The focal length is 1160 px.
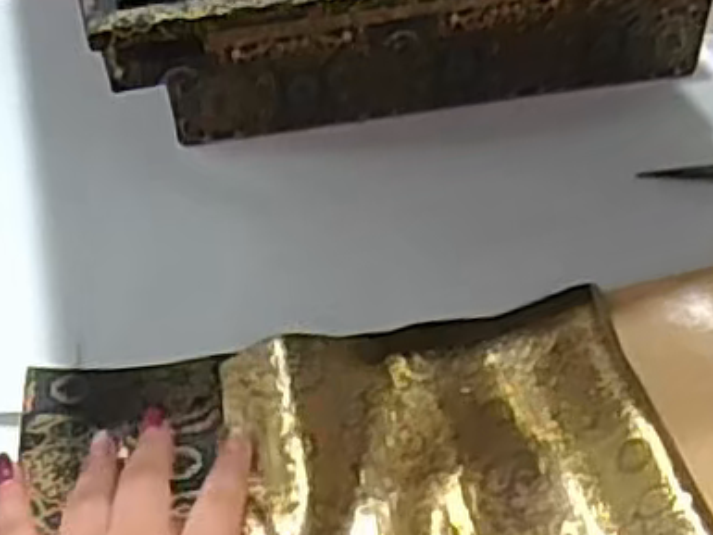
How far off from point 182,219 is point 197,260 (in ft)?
0.098

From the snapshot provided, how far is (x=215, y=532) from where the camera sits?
455 mm

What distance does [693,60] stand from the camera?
725 mm

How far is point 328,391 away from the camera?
0.532 meters

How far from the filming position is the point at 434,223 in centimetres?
63.4

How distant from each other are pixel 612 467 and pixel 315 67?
287mm

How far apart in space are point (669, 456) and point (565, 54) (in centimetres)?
29.6

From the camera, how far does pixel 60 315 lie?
57.3 cm

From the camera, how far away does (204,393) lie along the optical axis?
21.62 inches

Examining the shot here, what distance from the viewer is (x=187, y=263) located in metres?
0.607

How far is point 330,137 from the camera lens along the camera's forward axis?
2.237 feet

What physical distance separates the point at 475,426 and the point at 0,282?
24.4 cm

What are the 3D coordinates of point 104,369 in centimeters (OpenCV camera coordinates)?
(-11.8, 4.7, 55.6)

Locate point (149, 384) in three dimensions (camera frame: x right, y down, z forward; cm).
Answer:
(-9.6, 5.3, 55.1)

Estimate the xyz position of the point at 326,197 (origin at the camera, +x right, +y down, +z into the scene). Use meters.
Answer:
(-0.016, -0.040, 0.647)

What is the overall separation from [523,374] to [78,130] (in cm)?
29.7

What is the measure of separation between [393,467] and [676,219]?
230 millimetres

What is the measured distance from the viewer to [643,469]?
1.653 feet
